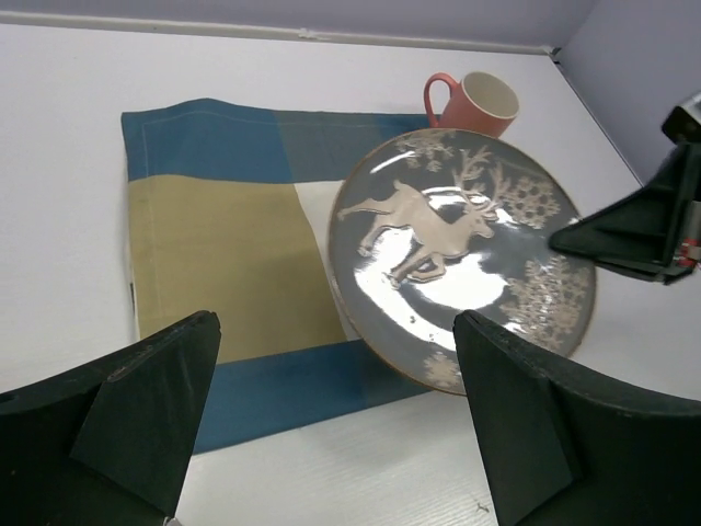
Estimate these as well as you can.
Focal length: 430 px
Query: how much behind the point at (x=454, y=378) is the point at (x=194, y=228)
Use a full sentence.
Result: The point at (x=194, y=228) is farther from the camera than the point at (x=454, y=378) by 13.1 cm.
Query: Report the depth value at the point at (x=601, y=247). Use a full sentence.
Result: The depth of the point at (x=601, y=247) is 32.7 cm.
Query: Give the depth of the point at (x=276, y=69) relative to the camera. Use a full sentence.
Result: From the lens, the point at (x=276, y=69) is about 56.7 cm away.
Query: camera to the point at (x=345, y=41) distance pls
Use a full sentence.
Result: The point at (x=345, y=41) sits 64.7 cm from the camera.
